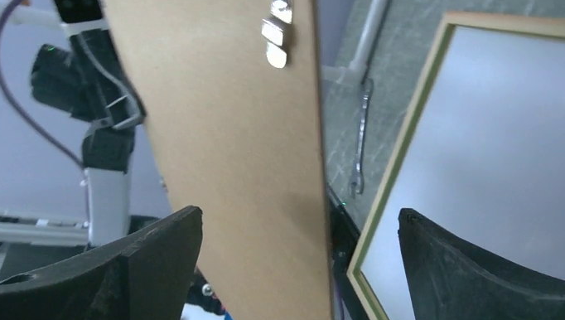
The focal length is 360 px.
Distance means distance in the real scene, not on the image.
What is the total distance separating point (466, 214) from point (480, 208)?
2.3cm

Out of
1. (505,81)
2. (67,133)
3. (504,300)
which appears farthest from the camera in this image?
(67,133)

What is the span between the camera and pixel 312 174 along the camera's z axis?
0.137 m

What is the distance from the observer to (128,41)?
311 mm

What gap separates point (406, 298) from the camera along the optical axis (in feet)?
1.539

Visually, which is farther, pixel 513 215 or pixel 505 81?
pixel 505 81

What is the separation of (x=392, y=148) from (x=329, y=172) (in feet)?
0.811

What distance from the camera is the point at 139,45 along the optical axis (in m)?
0.289

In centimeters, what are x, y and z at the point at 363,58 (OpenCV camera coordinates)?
(15.7, -19.6, 68.7)

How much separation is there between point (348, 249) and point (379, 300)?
5.09 inches

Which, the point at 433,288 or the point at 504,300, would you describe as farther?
the point at 433,288

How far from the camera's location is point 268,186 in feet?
0.578

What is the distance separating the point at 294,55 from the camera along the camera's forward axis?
120 mm

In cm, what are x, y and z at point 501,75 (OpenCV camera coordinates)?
(24.3, -9.3, 37.9)

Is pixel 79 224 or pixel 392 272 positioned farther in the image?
pixel 79 224

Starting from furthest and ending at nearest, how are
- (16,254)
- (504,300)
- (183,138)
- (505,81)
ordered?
(16,254)
(505,81)
(183,138)
(504,300)

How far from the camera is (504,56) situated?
38.0 centimetres

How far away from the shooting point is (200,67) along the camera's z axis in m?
0.198

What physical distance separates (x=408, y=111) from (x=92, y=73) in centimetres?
39.7

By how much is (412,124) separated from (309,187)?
40.9cm

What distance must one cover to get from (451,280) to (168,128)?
25.9 centimetres

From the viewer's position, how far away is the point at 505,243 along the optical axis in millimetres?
343

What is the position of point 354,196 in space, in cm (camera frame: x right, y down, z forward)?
(13.8, 6.8, 67.0)
